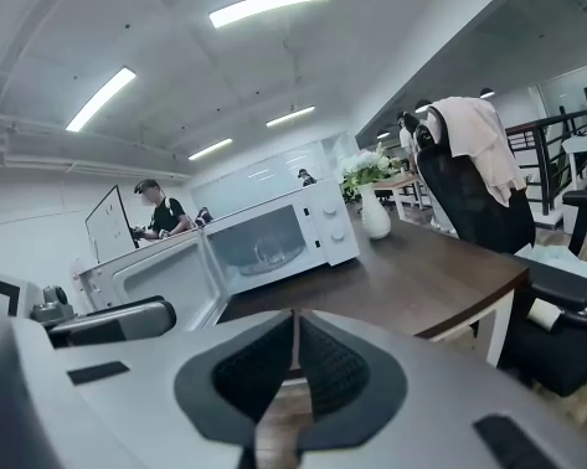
Operator: Next, the distance between point x=369, y=194 and point x=449, y=308. Use cm.
Robot: 46.3 cm
Operator: Point x=369, y=194 farther than point x=449, y=308 by (cm)?
Robot: 38.0 cm
Operator: Is the distance from the camera to point x=346, y=269 smaller than the distance from the camera to point x=264, y=155?
Robot: yes
Operator: How far into the scene is point x=171, y=86, counting from the camera (cm)?
Robot: 248.4 cm
